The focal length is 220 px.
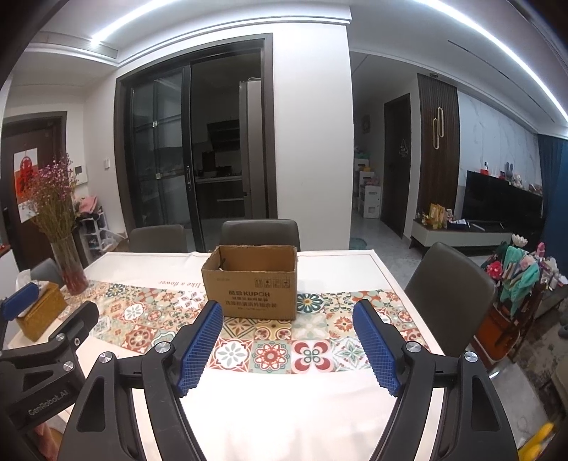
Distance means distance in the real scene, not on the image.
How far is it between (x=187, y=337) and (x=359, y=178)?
163.25 inches

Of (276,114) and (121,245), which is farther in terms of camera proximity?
(121,245)

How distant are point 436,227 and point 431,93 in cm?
171.6

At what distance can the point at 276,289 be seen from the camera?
0.51 meters

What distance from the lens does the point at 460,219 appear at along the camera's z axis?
231.3 centimetres

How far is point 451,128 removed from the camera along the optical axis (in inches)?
75.25

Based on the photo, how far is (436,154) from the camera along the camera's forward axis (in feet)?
6.89

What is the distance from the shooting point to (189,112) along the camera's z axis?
1478 millimetres

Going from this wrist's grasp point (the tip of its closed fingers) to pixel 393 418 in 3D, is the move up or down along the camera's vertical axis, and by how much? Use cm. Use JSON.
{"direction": "down", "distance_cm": 1.8}

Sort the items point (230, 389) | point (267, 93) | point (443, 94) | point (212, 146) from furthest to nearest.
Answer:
point (212, 146) → point (443, 94) → point (267, 93) → point (230, 389)

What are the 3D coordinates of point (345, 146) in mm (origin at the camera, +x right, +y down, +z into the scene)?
(433, -735, 1498)

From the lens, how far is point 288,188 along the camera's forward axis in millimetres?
1649

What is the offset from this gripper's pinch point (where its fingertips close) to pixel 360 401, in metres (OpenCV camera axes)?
(0.137, 0.264, 0.192)

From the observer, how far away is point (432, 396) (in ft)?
0.95

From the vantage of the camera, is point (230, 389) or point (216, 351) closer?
point (230, 389)

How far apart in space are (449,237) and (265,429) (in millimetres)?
2729

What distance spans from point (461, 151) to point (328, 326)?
3051mm

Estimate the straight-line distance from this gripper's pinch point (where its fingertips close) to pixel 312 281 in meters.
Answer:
0.61

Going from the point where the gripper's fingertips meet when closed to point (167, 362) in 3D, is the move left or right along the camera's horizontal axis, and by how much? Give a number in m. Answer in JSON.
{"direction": "left", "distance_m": 0.048}

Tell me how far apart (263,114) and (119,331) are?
5.404 ft

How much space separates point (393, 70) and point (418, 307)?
3207 mm

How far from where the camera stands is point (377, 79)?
2.62 metres

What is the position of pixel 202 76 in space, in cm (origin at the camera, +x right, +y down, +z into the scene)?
(-119.9, -236.1, 223.5)

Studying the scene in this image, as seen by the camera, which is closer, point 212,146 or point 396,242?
point 396,242

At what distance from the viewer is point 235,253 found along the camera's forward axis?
63.9 centimetres

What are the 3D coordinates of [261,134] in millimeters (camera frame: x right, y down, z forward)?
(-208, -886, 1596)

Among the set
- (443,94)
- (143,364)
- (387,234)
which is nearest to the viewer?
(143,364)
